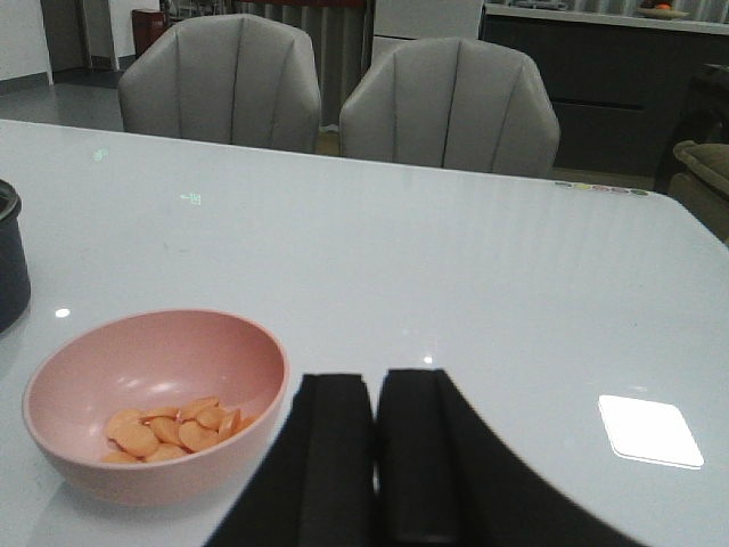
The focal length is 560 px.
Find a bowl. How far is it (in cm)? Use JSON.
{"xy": [171, 358], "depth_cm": 38.1}
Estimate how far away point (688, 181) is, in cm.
143.0
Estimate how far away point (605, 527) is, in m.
0.070
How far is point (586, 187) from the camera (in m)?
0.858
